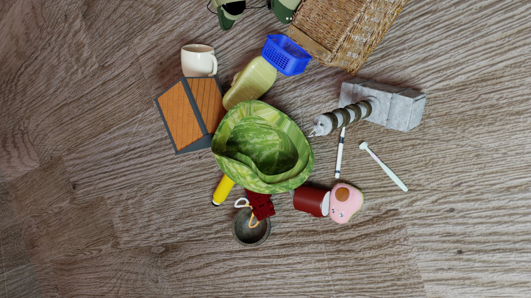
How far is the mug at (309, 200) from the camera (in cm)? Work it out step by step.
Edges: (293, 201), (329, 201)
Actual span across the line of sight ≈ 9.9 cm
Span in the image = 329 − 293 = 36 px
Focal length ≈ 380 px
Distance = focal length × actual span ÷ span in the image = 380 × 9.9 ÷ 36 = 104.5 cm
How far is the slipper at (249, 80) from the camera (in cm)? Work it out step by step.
Edges: (223, 107), (272, 65)
Actual span across the line of sight ≈ 18.0 cm
Span in the image = √((272 − 223)² + (107 − 65)²) = 65 px
Distance = focal length × actual span ÷ span in the image = 380 × 18.0 ÷ 65 = 105.2 cm
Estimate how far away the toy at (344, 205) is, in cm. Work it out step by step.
Edges: (344, 182), (344, 223)
Actual span across the line of sight ≈ 10.5 cm
Span in the image = 223 − 182 = 41 px
Distance = focal length × actual span ÷ span in the image = 380 × 10.5 ÷ 41 = 97.3 cm
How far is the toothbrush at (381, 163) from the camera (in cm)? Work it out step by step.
Edges: (361, 143), (408, 190)
Actual span across the line of sight ≈ 16.2 cm
Span in the image = √((408 − 361)² + (190 − 143)²) = 66 px
Distance = focal length × actual span ÷ span in the image = 380 × 16.2 ÷ 66 = 93.3 cm
